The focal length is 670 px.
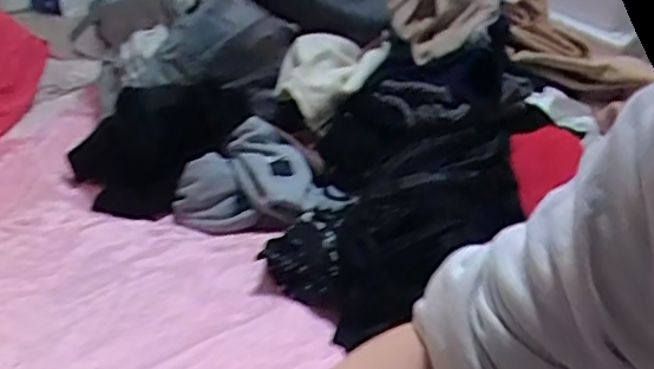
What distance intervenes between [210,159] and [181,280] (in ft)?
0.809

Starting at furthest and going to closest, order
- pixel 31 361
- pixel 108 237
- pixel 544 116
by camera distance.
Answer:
pixel 544 116, pixel 108 237, pixel 31 361

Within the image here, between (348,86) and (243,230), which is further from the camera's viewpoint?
(348,86)

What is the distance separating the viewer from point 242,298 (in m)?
0.890

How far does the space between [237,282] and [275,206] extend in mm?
147

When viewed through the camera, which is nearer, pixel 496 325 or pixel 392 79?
pixel 496 325

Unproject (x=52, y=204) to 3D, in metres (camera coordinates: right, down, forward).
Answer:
(-0.461, 0.033, 1.133)

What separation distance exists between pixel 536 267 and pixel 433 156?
0.752m

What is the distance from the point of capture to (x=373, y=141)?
1.139m

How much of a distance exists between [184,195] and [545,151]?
573mm

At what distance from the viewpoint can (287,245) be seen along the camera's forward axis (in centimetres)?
94.6

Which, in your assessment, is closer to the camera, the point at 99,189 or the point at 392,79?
the point at 99,189

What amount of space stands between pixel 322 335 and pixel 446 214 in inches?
8.68

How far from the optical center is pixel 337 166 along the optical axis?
1.116 metres

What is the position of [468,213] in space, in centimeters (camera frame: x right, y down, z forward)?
(18.7, 3.8, 89.5)

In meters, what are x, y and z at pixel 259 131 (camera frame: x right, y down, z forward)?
(-0.113, -0.087, 1.118)

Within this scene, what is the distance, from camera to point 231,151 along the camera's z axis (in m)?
1.107

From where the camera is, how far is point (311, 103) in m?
1.199

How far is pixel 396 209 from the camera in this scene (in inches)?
34.14

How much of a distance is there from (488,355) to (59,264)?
2.580 feet

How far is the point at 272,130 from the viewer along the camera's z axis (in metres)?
1.131

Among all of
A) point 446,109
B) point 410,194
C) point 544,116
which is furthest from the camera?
point 544,116

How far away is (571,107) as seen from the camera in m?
1.384
